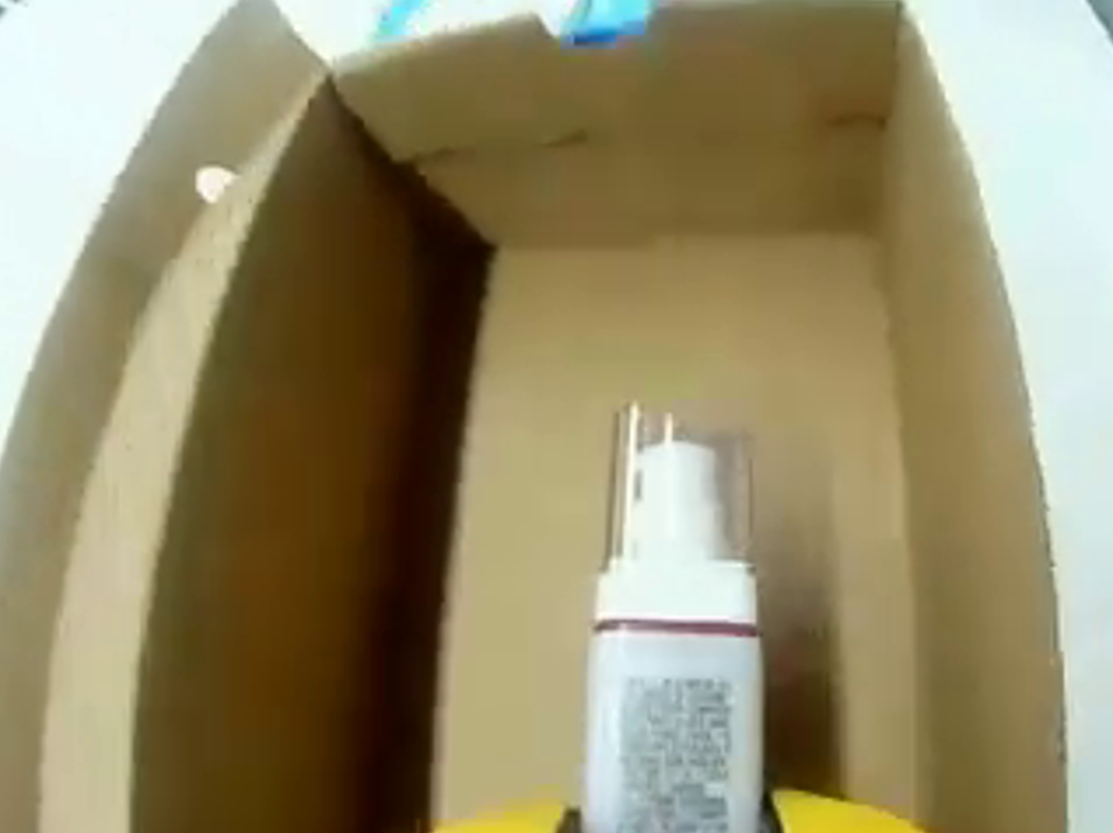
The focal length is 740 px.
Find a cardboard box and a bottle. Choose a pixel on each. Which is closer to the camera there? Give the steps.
Cardboard box: pixel (498, 236), depth ≈ 23.1 cm
Bottle: pixel (670, 764), depth ≈ 10.4 cm
Comparison: 10.4 < 23.1
Closer to the camera: bottle
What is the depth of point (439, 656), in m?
0.192
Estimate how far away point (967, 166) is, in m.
0.126
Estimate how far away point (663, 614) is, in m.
0.116
